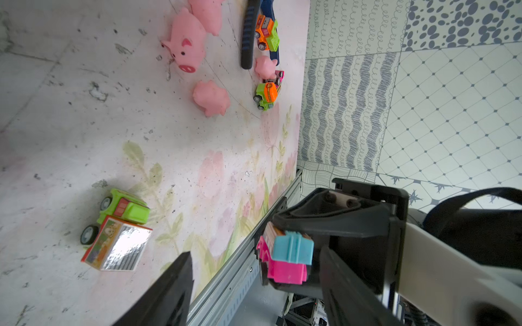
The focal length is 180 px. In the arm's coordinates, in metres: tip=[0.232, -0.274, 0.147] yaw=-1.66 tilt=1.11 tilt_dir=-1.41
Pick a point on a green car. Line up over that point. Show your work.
Green car: pixel (122, 205)
Spot straight below the gripper: (136, 212)
Offset right in the image ~ -0.005 m
Offset up in the image ~ 0.006 m
Image right, in the arm's axes = (cos(yaw), sin(yaw)) = (cos(-1.66), sin(-1.66)) = (-0.089, -0.996)
Image up, in the arm's axes = (-sin(yaw), cos(yaw)) = (0.996, -0.089)
Move = offset right * image right + offset up * image up = -0.005 * (-0.089, -0.996) + 0.006 * (0.996, -0.089) = (0.006, 0.004) m
Goal = tip + move = (0.232, -0.274) + (0.006, 0.004) = (0.238, -0.270) m
Distance to move = sqrt(0.006**2 + 0.004**2) = 0.007 m
Lined up already (within 0.02 m)? 0.007 < 0.02, so yes
